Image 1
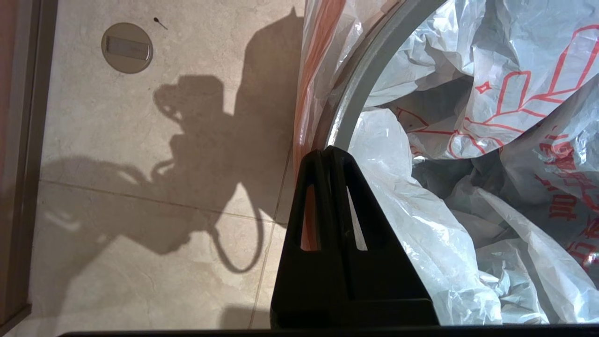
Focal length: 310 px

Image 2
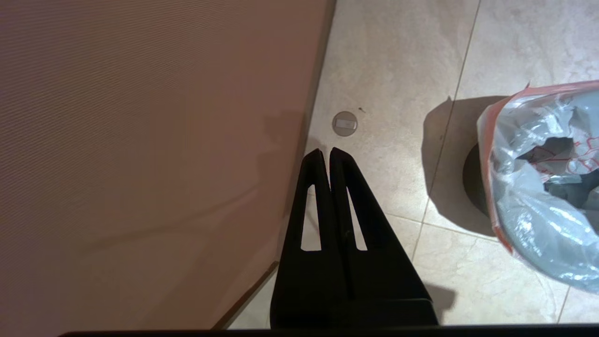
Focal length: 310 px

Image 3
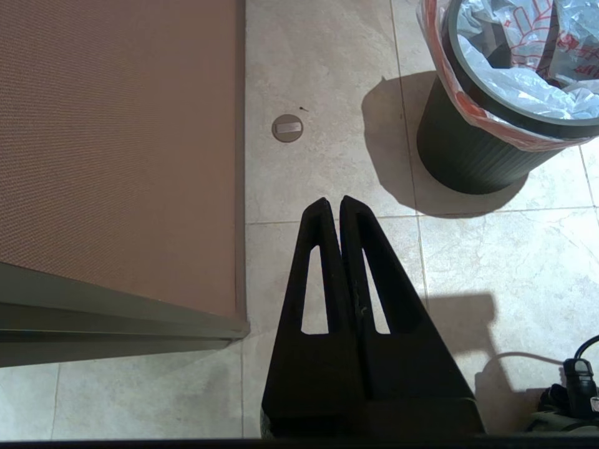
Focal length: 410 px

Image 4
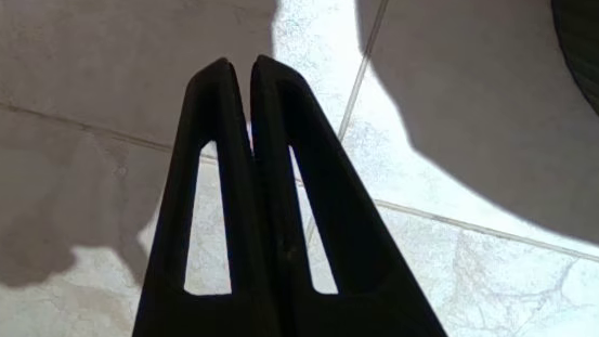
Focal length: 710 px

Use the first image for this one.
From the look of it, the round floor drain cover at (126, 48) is 36.4 centimeters from the camera.
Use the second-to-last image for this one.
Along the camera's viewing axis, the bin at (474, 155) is 57.5 centimeters out.
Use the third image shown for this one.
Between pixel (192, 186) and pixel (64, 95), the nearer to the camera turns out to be pixel (64, 95).
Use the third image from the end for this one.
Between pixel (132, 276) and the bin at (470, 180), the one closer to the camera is pixel (132, 276).
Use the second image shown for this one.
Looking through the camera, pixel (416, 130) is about 67.6 centimeters away.
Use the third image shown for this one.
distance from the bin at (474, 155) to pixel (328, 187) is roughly 25.0 centimeters
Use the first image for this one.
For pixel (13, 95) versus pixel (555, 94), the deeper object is pixel (13, 95).
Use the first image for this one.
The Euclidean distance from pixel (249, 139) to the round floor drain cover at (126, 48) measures 18.1 centimeters.
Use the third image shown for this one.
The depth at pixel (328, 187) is 72.7 centimeters.
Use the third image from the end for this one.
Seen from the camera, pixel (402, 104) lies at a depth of 68.2 centimeters.
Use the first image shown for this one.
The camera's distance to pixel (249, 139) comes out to 40.0 centimeters.
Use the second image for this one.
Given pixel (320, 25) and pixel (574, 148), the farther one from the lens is pixel (320, 25).
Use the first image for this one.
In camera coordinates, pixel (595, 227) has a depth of 21.2 centimeters.
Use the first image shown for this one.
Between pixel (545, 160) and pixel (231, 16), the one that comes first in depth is pixel (545, 160).
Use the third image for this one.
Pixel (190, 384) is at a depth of 64.6 centimeters.
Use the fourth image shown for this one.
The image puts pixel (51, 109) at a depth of 29.3 centimeters.
